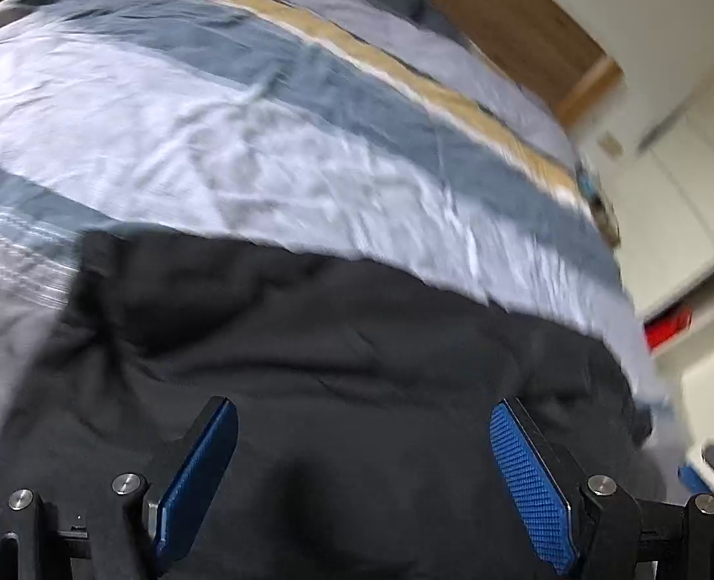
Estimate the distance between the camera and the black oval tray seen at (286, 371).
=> I don't see any black oval tray in this image.
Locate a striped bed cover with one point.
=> (149, 114)
